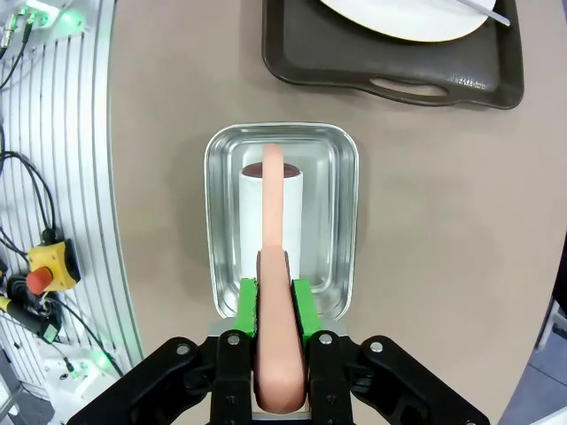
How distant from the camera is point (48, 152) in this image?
44.2cm

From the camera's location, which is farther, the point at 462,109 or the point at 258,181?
the point at 462,109

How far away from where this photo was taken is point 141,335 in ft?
1.176

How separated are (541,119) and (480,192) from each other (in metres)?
0.139

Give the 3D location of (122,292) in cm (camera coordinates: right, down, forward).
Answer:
(-28.4, 13.1, 50.4)

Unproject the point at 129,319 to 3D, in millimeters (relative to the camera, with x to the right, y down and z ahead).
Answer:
(-281, 183, 517)

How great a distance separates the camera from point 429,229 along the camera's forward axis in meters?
0.330

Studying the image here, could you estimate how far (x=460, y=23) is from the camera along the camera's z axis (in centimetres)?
25.5

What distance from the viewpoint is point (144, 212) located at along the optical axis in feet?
1.057

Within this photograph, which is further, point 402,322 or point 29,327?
point 29,327

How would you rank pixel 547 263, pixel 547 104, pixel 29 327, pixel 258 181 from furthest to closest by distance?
pixel 29 327
pixel 547 263
pixel 547 104
pixel 258 181

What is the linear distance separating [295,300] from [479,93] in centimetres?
30.6

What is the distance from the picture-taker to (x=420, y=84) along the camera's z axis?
293mm

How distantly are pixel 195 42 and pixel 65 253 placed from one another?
16.09 inches

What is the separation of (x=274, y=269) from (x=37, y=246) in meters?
0.511

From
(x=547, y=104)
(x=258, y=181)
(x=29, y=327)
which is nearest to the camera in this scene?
(x=258, y=181)

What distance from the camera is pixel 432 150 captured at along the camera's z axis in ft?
1.015

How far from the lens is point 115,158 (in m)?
0.308

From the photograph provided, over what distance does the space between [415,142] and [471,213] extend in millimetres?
109

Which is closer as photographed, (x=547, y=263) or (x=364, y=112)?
(x=364, y=112)

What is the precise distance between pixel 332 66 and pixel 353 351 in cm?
26.8

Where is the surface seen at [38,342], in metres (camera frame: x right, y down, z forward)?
(-0.551, 0.278, 0.528)

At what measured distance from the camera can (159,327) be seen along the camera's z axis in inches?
13.99
